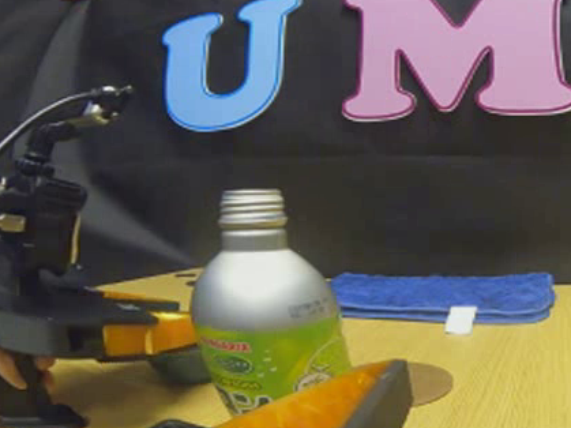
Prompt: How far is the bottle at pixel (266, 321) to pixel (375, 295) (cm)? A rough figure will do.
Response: roughly 48 centimetres

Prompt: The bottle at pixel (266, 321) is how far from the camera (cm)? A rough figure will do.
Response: Roughly 15 centimetres.

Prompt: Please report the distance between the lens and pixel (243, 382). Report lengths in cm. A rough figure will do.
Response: Maybe 16 centimetres.

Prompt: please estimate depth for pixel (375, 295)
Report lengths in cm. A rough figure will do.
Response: I'd say 60 centimetres.

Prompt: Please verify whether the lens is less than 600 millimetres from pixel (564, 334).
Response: yes

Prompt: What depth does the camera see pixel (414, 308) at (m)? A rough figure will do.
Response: Looks like 0.52 metres.

